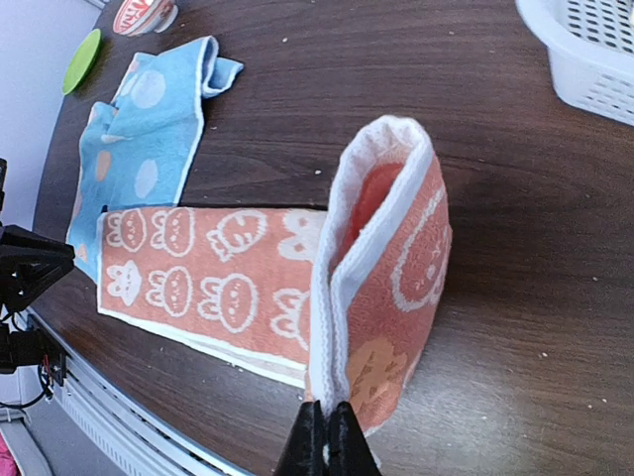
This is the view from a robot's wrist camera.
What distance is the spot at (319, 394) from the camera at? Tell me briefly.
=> The depth is 8.5 cm.
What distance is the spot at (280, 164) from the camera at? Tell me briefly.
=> The depth is 27.4 cm.
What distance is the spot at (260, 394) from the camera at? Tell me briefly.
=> The depth is 25.7 cm.
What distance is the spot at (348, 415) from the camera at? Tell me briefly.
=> The depth is 8.0 cm.
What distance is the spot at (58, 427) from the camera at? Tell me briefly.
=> The depth is 41.1 cm.
